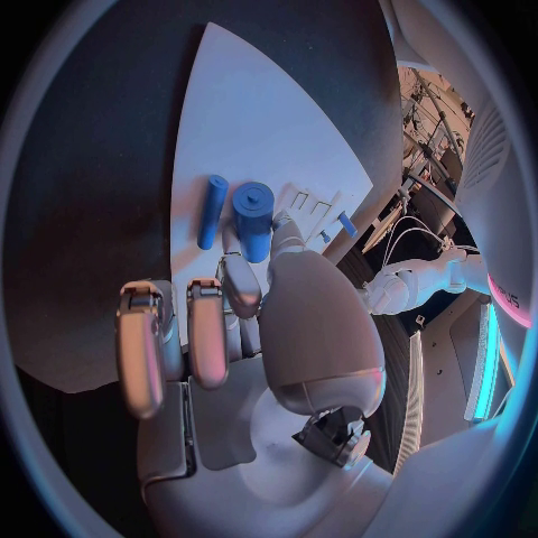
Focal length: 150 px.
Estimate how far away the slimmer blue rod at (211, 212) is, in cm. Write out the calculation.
Physical size ≈ 4.9 cm
Edge pixels: (203, 249), (220, 176)
Apparent size = √((220 - 203)² + (249 - 176)²) = 75 px
Depth = focal length × physical size / apparent size = 150 × 4.9 / 75 = 9.8 cm
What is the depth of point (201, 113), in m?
0.063
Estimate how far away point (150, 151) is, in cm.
6.3
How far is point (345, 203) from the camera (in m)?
0.253
